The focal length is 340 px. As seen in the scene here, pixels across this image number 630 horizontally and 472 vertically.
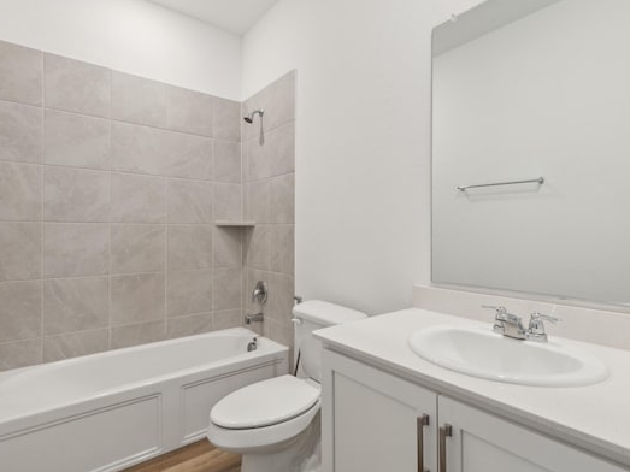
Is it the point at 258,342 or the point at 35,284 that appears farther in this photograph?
the point at 258,342

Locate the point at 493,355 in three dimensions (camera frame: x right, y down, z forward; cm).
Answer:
(55, 37, 101)

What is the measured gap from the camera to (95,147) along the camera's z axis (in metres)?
2.20

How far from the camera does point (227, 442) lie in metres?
1.38

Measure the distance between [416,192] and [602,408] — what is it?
0.98 m

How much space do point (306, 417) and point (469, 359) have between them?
0.80 meters

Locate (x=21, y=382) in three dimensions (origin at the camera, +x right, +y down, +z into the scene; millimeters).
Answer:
(-1561, 779, 1917)

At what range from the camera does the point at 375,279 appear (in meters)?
1.62

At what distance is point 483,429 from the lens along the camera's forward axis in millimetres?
677

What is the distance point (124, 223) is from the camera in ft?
7.53

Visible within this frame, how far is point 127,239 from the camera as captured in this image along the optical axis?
7.57 feet

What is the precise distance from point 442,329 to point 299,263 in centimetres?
120

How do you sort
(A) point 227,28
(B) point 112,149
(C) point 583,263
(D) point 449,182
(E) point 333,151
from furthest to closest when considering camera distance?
(A) point 227,28 → (B) point 112,149 → (E) point 333,151 → (D) point 449,182 → (C) point 583,263

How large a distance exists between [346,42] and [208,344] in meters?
2.21

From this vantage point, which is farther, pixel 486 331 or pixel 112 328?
pixel 112 328

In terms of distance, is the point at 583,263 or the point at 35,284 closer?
the point at 583,263

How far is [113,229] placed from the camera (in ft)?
7.43

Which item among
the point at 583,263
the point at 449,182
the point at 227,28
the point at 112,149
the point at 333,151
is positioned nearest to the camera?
the point at 583,263

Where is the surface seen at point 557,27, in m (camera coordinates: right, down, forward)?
(0.79, -0.68, 1.03)

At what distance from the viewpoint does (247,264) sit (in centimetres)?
273

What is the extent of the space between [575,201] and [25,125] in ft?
8.76

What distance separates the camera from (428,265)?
137 centimetres

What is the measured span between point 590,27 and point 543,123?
29 cm
